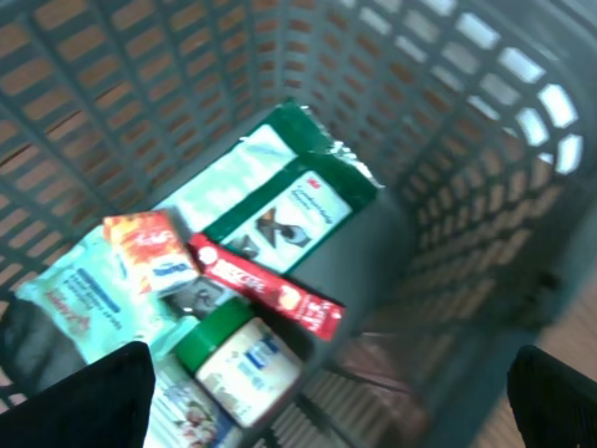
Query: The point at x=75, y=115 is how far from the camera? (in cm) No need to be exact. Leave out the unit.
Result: 27
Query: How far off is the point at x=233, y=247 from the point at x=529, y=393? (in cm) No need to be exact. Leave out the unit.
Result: 32
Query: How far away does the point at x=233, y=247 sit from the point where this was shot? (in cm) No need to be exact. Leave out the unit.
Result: 39
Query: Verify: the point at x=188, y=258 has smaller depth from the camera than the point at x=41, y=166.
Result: nope
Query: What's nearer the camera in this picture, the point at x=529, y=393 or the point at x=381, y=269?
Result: point at x=529, y=393
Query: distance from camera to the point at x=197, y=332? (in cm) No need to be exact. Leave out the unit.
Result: 31
